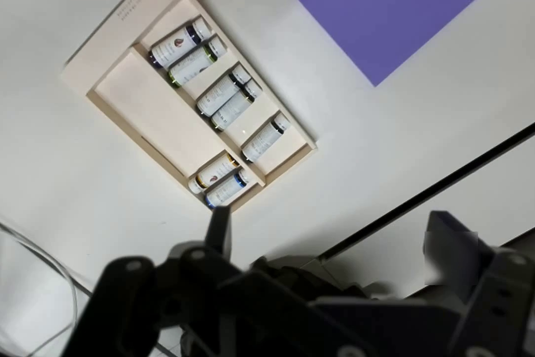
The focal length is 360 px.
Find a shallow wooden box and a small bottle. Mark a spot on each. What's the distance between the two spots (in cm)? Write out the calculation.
Shallow wooden box: pixel (109, 75), depth ≈ 45.9 cm
Small bottle: pixel (204, 56), depth ≈ 43.3 cm
Offset in the image plane ≈ 12.4 cm
Depth offset = 45.9 - 43.3 = 2.6 cm
Total distance = sqrt(offset in the image plane^2 + depth offset^2) = sqrt(12.4^2 + 2.6^2) = 12.7 cm
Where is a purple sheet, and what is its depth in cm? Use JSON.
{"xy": [380, 29], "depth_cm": 44.9}
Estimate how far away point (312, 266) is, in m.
0.597
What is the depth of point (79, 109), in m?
0.482
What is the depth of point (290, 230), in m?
0.574
